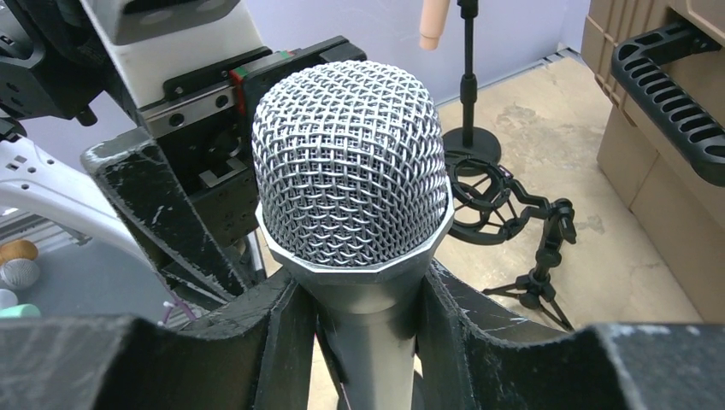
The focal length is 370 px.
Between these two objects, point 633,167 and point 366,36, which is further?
point 366,36

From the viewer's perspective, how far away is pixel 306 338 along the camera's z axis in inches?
4.21

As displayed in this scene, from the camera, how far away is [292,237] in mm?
86

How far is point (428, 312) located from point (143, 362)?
0.258 feet

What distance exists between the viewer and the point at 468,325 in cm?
7.2

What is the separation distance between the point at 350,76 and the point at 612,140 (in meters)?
0.549

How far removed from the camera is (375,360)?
12.2cm

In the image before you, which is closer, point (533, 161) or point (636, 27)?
point (636, 27)

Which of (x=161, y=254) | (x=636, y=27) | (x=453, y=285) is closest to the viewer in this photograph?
(x=453, y=285)

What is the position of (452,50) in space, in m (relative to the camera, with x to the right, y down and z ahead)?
(0.164, -0.313, 0.727)

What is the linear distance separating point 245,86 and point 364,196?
99 millimetres

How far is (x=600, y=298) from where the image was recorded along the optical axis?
44.8cm

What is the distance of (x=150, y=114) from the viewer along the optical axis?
0.140 m

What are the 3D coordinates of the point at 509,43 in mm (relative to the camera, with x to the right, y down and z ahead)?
(290, -345, 765)

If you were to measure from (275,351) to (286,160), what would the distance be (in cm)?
3.8

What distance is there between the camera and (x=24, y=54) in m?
0.190

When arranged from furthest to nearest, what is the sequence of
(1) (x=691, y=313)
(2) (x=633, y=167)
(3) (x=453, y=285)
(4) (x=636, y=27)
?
1. (2) (x=633, y=167)
2. (1) (x=691, y=313)
3. (4) (x=636, y=27)
4. (3) (x=453, y=285)

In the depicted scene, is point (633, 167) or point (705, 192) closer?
point (705, 192)

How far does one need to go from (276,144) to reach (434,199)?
0.038 metres

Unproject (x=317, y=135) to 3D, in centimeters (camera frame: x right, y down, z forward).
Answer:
(-1.0, -1.5, 7.4)

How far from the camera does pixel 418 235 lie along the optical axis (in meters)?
0.086

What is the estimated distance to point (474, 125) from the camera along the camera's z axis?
0.677m

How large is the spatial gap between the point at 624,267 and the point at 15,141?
69.9cm
